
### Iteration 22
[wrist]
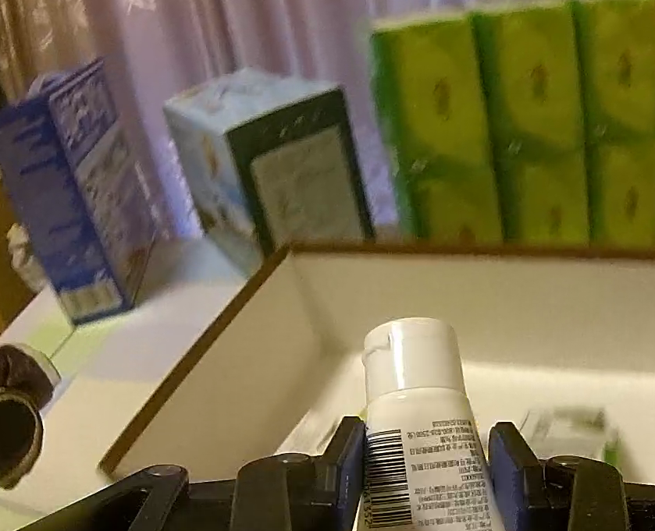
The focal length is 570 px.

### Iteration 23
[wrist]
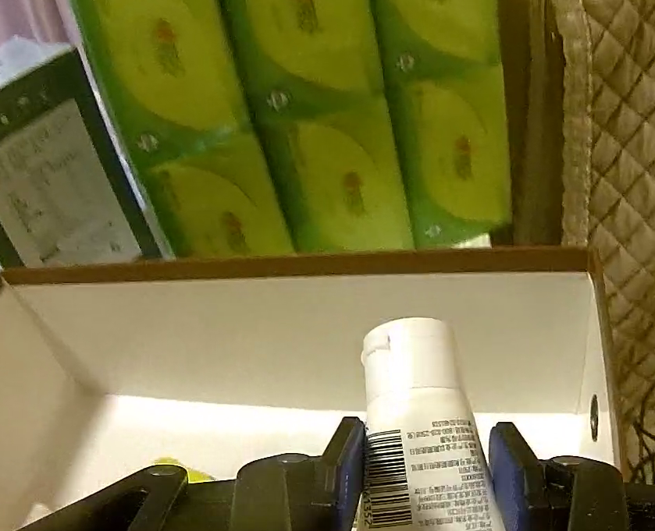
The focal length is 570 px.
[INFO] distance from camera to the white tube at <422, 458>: 121 mm
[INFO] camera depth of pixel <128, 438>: 359 mm
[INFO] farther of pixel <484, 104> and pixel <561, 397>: pixel <484, 104>
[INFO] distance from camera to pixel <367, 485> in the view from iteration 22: 121 mm
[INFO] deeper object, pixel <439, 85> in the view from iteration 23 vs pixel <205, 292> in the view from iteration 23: pixel <439, 85> in the view from iteration 23
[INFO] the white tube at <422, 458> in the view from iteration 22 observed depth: 122 mm
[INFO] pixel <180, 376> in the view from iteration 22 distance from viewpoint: 376 mm
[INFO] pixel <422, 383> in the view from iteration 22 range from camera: 137 mm
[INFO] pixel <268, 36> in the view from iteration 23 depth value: 317 mm
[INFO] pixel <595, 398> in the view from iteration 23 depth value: 214 mm
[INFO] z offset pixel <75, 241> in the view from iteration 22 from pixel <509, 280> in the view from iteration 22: 238 mm
